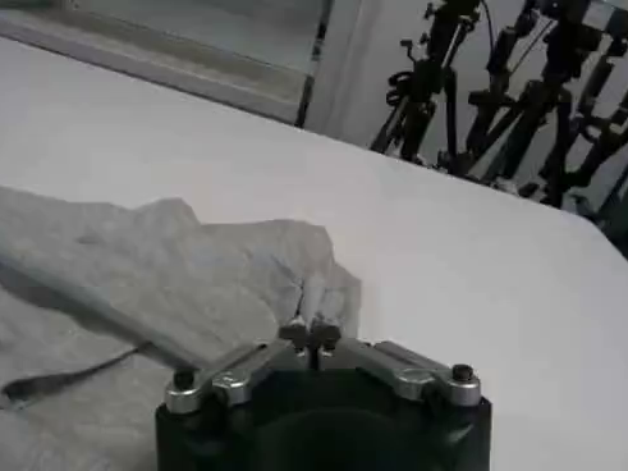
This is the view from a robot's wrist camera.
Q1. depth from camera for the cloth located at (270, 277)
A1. 27.2 centimetres

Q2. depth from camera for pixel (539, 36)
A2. 100.3 centimetres

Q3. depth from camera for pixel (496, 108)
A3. 97.0 centimetres

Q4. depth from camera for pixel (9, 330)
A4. 19.6 centimetres

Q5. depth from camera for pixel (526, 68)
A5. 108.3 centimetres

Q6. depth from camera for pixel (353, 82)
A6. 132.7 centimetres

